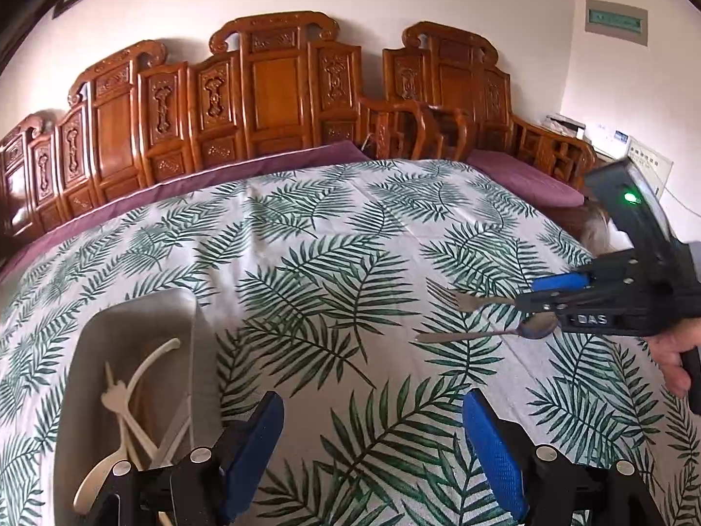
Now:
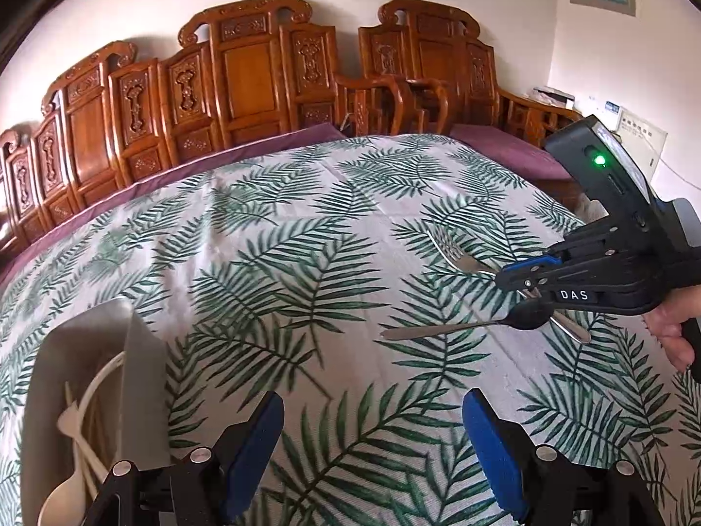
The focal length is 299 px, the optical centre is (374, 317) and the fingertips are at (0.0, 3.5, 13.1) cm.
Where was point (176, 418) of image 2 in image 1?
[229, 401]
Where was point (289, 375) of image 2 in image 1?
[338, 366]
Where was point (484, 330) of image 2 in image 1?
[499, 338]
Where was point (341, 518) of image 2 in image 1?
[384, 487]
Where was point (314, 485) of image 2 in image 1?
[361, 458]
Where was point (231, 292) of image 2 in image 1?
[279, 294]
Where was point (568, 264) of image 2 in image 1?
[586, 290]
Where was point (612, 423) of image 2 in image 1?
[606, 420]
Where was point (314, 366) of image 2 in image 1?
[359, 360]
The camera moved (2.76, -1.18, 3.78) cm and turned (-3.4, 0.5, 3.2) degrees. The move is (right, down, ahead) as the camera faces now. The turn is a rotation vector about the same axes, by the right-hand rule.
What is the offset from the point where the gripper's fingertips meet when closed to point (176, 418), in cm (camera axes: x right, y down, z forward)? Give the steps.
Match in image 1: (229, 401)
Lens distortion: too large to triangulate
Depth ~ 16.0 cm
Right of the camera ~ -13.2 cm
Down from the camera ~ 6.7 cm
From the fingertips = (right, down, depth) - fingertips = (-13.2, 6.7, 16.0) - (0.0, 3.5, 13.1) = (-13.2, 3.2, 2.9) cm
Between the fingers? no
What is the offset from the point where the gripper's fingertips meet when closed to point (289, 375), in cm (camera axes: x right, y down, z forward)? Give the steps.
Match in image 1: (338, 366)
Lens distortion: small
Without the rotation = (338, 366) rotated by (3.4, -0.5, -3.2) degrees = (338, 350)
Shift in x = 338 - 289 = 49 px
Pixels from centre = 338 - 374 = -36 px
Depth = (focal length * move right - pixels from centre * move ahead) / shift = (299 * 2.76 - (-36) * 3.78) / 49 = (825.24 - (-136.08)) / 49 = 961.32 / 49 = 19.6 cm
Right of the camera ~ -5.8 cm
Down from the camera ~ 3.9 cm
From the fingertips = (right, down, depth) - fingertips = (-5.8, 3.9, 19.6) - (0.0, 3.5, 13.1) = (-5.8, 0.4, 6.5) cm
Between the fingers? no
